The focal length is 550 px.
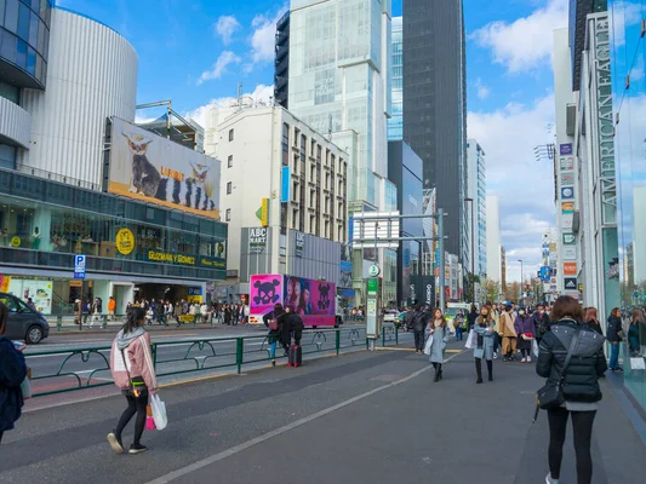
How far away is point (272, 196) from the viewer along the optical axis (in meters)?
59.1

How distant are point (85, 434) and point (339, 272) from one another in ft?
215

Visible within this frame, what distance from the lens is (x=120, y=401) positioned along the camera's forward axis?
30.0ft

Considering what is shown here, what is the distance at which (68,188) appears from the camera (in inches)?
1401

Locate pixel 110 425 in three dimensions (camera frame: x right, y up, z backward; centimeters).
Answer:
(-287, -248, -736)

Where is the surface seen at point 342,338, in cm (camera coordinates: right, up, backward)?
(75, -373, -2124)

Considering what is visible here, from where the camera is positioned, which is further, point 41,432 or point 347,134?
point 347,134

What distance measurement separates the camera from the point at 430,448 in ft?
21.0

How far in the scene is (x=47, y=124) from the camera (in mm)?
38038

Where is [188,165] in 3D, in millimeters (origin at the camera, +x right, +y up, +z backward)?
(-11875, 6790, -48165)

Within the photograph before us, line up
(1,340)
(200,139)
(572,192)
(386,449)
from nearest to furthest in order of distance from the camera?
(1,340)
(386,449)
(572,192)
(200,139)

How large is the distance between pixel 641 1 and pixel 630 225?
129 inches

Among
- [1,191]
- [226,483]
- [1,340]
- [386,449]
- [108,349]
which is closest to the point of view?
[1,340]

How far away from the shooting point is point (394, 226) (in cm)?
2634

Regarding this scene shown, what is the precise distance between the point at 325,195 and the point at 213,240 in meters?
22.0

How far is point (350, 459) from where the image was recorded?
5.89 meters

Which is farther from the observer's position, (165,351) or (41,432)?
(165,351)

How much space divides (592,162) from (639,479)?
673 inches

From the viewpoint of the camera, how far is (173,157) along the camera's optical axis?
1828 inches

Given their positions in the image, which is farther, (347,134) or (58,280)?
(347,134)

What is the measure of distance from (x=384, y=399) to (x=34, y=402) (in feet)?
19.3

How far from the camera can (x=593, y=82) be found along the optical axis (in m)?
18.9

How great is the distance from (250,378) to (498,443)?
6798 mm
